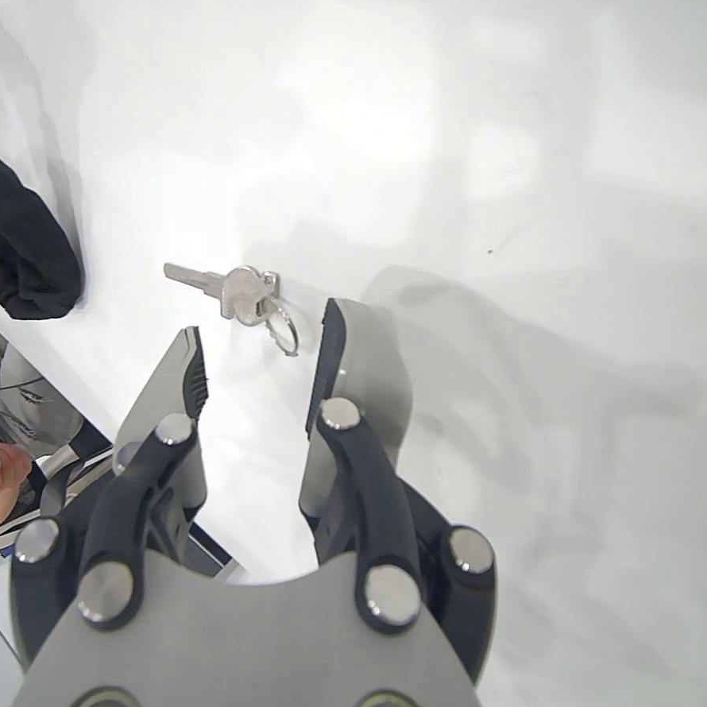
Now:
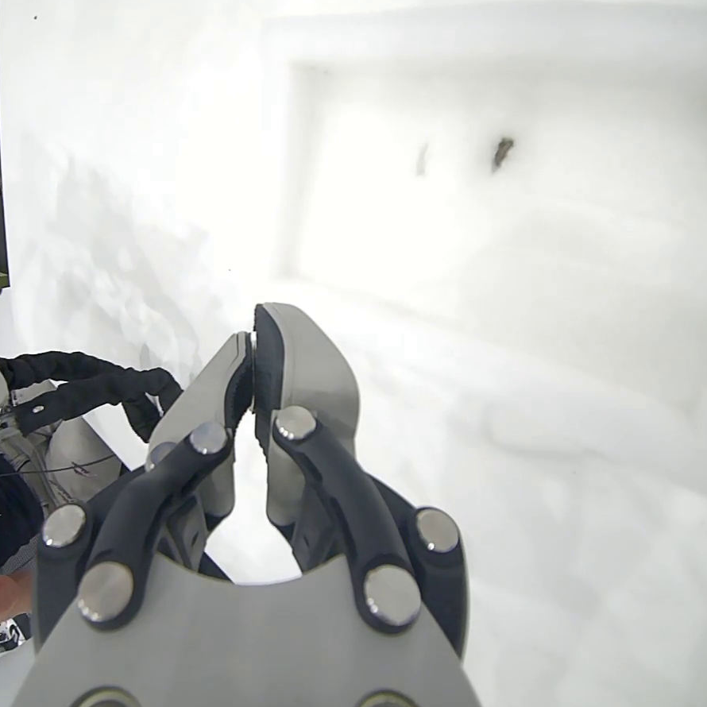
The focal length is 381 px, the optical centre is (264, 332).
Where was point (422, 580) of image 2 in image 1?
on the gripper
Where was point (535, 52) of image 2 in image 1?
out of view
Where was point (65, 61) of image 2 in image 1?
out of view
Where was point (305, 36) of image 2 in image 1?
out of view
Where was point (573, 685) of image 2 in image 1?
out of view
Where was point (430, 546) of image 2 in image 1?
on the gripper
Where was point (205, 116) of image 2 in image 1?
out of view
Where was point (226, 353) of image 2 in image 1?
moved
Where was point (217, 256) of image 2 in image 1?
out of view
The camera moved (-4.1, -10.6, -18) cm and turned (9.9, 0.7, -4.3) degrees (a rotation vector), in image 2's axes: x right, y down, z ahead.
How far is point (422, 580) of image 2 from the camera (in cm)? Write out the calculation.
In image 1: it moves with the camera, so can't triangulate
Depth by eye ≈ 6.3 cm
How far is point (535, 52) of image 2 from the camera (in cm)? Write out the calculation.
In image 1: out of view, so can't triangulate
Depth by eye ≈ 13.5 cm
